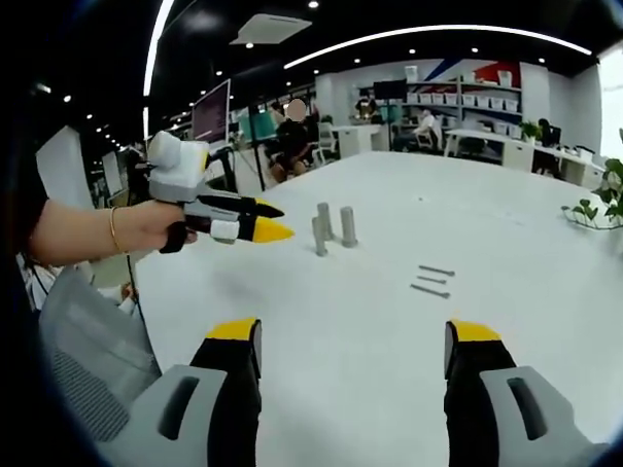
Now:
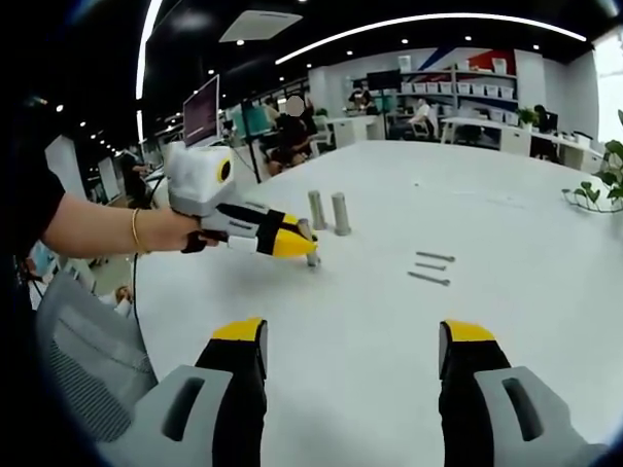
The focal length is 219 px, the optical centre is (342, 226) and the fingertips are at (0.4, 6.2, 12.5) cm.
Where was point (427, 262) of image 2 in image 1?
[428, 275]
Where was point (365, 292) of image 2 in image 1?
[369, 302]
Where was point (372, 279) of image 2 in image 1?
[376, 290]
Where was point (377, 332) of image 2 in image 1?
[380, 340]
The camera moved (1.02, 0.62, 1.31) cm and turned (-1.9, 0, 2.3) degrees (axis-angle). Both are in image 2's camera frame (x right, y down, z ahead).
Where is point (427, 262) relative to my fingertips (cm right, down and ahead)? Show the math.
Match in image 1: (428, 275)
Lens distortion: small
Corrected for the turn = (428, 275) rotated by (1.9, 0, -2.3) degrees = (429, 264)
Shift in x = 429 − 427 = 2 px, too small to triangulate
Estimated depth ≈ 26.2 cm
Right of the camera ≈ 10.8 cm
Down from the camera ≈ 4.5 cm
Offset = (right, down, depth) − fingertips = (10.8, 4.5, 26.2) − (0.4, 6.2, 12.5) = (10.4, -1.7, 13.7) cm
Between the fingers? no
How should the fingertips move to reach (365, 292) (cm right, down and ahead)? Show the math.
Match in image 1: (369, 302)
Lens distortion: small
Corrected for the turn = (369, 302) rotated by (1.9, 0, -2.3) degrees = (372, 293)
Shift in x = 372 − 365 = 7 px, too small to triangulate
Estimated depth ≈ 23.6 cm
Right of the camera ≈ 2.5 cm
Down from the camera ≈ 7.4 cm
Offset = (right, down, depth) − fingertips = (2.5, 7.4, 23.6) − (0.4, 6.2, 12.5) = (2.1, 1.2, 11.1) cm
Between the fingers? no
